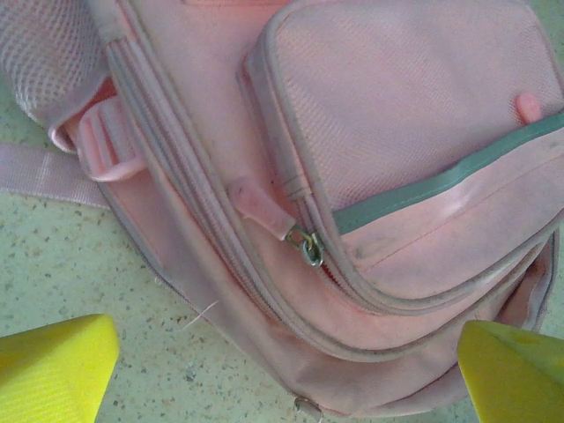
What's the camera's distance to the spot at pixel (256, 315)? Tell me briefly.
The spot at pixel (256, 315) lies at roughly 0.145 metres from the camera.
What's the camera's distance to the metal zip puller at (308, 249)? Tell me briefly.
The metal zip puller at (308, 249) lies at roughly 0.128 metres from the camera.
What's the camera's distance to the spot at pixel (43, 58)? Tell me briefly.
The spot at pixel (43, 58) lies at roughly 0.148 metres from the camera.
